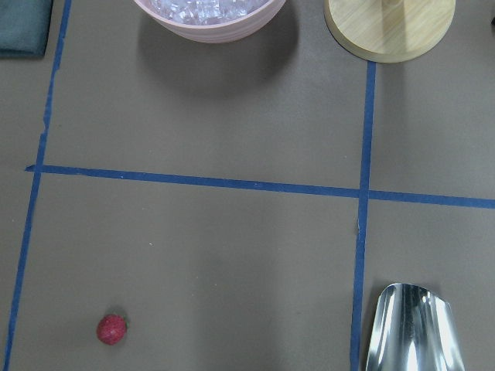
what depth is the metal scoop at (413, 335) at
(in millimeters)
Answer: around 364 mm
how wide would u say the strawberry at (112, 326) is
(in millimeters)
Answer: around 30 mm
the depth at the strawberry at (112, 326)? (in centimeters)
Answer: around 39.0 cm
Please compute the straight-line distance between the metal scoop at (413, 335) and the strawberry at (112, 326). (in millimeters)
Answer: around 318 mm
